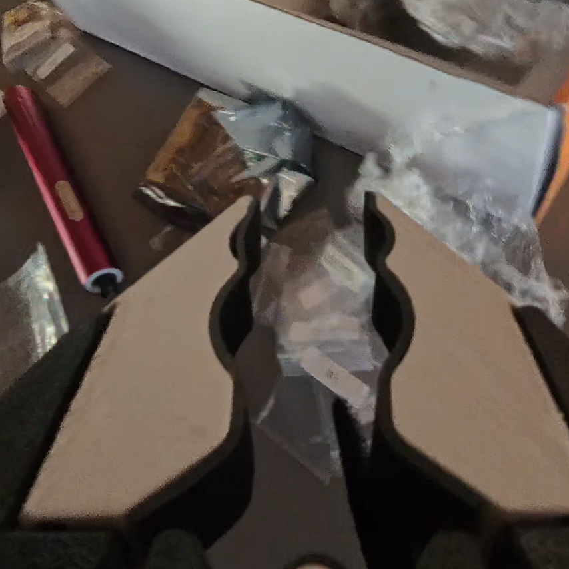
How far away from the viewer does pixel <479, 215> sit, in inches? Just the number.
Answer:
8.5
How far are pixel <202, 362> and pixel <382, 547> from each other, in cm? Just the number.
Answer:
15.9
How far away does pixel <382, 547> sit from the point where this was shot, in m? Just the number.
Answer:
0.208
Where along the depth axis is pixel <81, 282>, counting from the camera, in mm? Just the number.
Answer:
290
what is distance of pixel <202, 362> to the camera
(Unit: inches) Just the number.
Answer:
3.3
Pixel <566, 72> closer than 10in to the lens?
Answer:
yes
